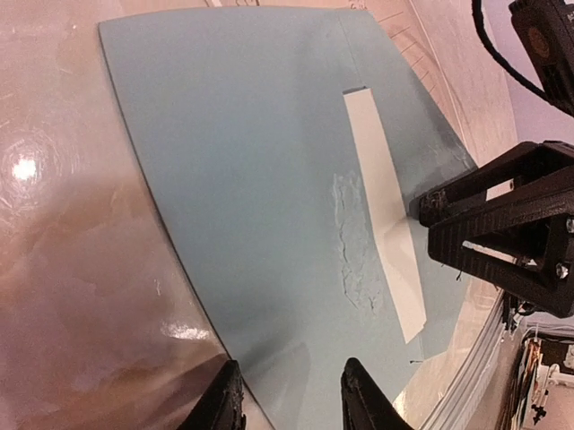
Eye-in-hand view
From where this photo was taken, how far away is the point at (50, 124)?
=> Roughly 64mm from the viewpoint.
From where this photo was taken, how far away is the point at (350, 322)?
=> Roughly 137mm from the viewpoint.
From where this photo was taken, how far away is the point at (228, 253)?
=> Roughly 99mm from the viewpoint.
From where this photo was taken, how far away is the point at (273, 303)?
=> Roughly 111mm from the viewpoint.
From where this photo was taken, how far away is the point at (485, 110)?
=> Roughly 309mm from the viewpoint.
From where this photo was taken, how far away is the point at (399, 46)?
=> Roughly 175mm from the viewpoint.
